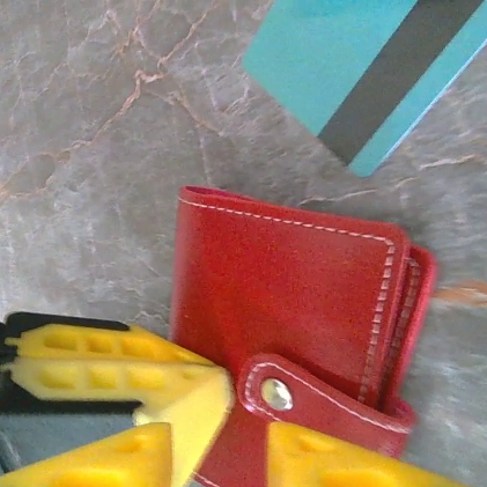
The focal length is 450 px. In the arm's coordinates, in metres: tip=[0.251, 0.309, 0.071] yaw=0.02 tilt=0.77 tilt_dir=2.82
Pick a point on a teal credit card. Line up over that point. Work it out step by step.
Teal credit card: at (366, 65)
Where the gripper would land: (314, 384)
Error right in the picture ≈ 0.002 m
Error up in the picture ≈ 0.081 m
Picture right, in the arm's axes = (cos(yaw), sin(yaw)) = (cos(0.02), sin(0.02)) = (1.000, 0.020)
Picture up, in the arm's axes = (-sin(yaw), cos(yaw)) = (-0.020, 1.000)
Move = error right × picture right + error up × picture up = 0.002 × (1.000, 0.020) + 0.081 × (-0.020, 1.000) = (0.000, 0.081) m
New position = tip + move = (0.251, 0.309) + (0.000, 0.081) = (0.251, 0.390) m
Length of the move = √(0.000² + 0.081²) = 0.081 m
Lined up to begin with (within 0.02 m)? 0.081 ≥ 0.02, so no
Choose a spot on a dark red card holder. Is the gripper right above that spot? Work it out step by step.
Dark red card holder: at (285, 278)
Where the gripper would land: (314, 384)
Error right in the picture ≈ -0.011 m
Error up in the picture ≈ 0.026 m
Picture right, in the arm's axes = (cos(yaw), sin(yaw)) = (cos(0.02), sin(0.02)) = (1.000, 0.020)
Picture up, in the arm's axes = (-sin(yaw), cos(yaw)) = (-0.020, 1.000)
Move = error right × picture right + error up × picture up = -0.011 × (1.000, 0.020) + 0.026 × (-0.020, 1.000) = (-0.012, 0.026) m
New position = tip + move = (0.251, 0.309) + (-0.012, 0.026) = (0.239, 0.335) m
Length of the move = √((-0.012)² + 0.026²) = 0.029 m
Lined up (within 0.02 m)? 0.029 ≥ 0.02, so no
